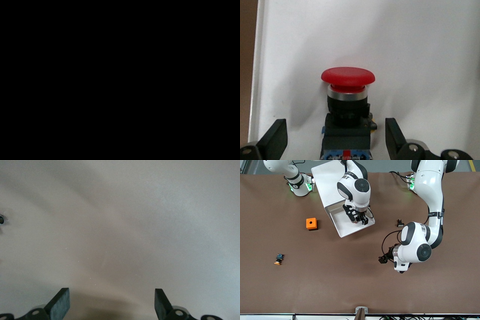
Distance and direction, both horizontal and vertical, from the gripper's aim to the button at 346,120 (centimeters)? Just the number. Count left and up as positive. [-0.9, +1.6]
